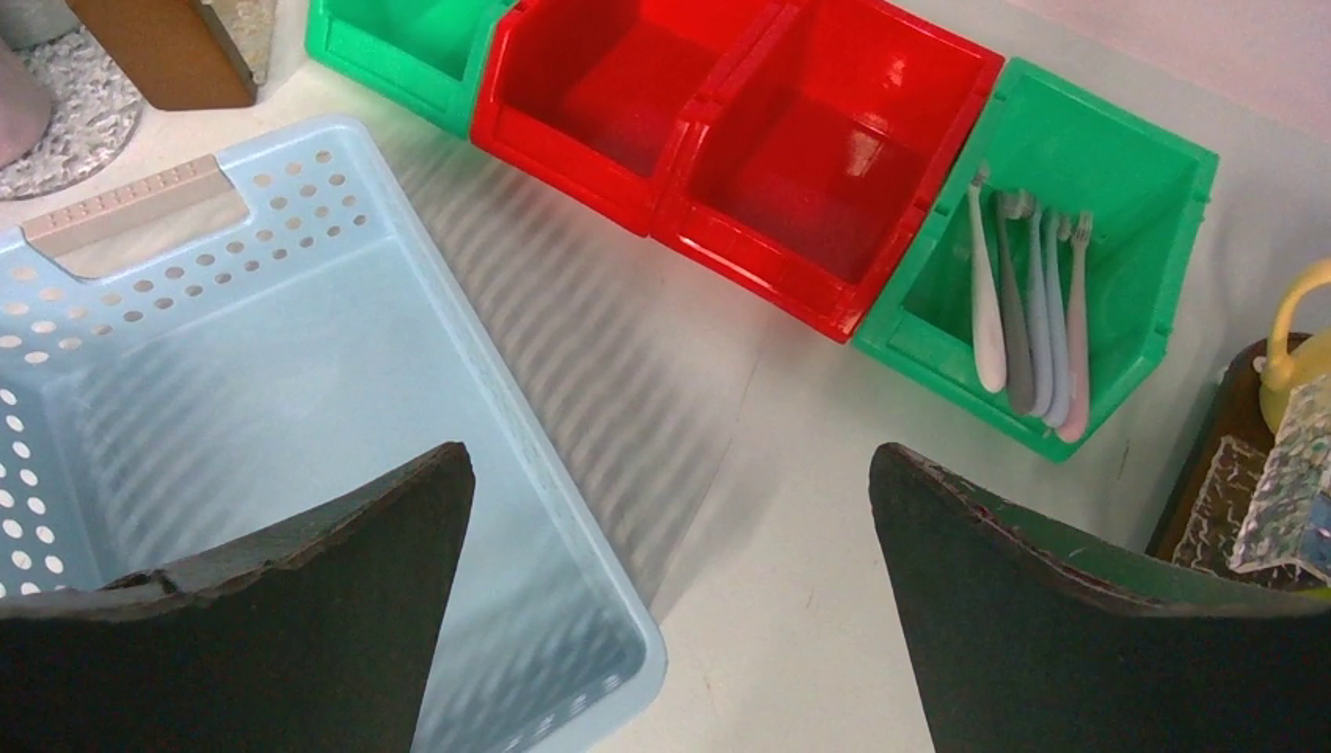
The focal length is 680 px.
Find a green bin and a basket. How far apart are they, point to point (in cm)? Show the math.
Green bin: at (1064, 145), depth ~ 38.0 cm
Basket: at (237, 375), depth ~ 34.5 cm
Offset across the image ~ 46.6 cm
Depth offset = 38.0 - 34.5 = 3.5 cm
Distance = sqrt(offset across the image**2 + depth offset**2) = sqrt(46.6**2 + 3.5**2) = 46.7 cm
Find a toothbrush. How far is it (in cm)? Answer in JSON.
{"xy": [986, 322], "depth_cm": 33.0}
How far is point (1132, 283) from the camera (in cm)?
34.7
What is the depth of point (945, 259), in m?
0.40
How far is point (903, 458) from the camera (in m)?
0.13
